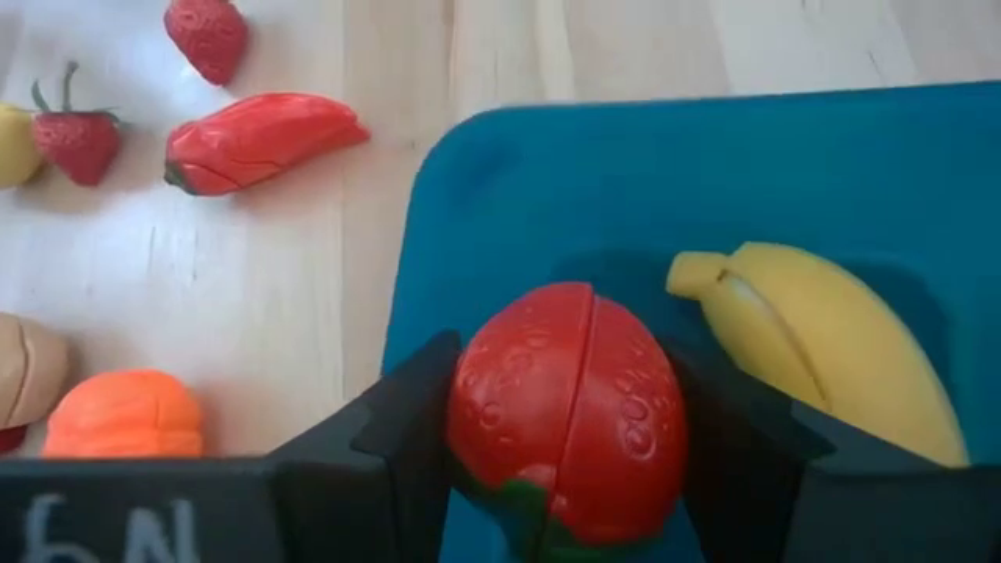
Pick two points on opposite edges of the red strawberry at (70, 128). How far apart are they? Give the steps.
Real size ≈ 3.0 cm
Edges: (41, 152), (94, 111)
Size in the image = √((94 - 41)² + (152 - 111)²) = 67 px
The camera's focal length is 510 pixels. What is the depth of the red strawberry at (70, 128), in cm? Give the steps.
Depth = focal length · real size / size in the image = 510 · 3.0 / 67 = 22.8 cm
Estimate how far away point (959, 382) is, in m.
0.12
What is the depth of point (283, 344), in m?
0.19
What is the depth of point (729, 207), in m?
0.15
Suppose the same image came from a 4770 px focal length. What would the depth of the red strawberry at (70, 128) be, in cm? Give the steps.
Depth = focal length · real size / size in the image = 4770 · 3.0 / 67 = 213.6 cm
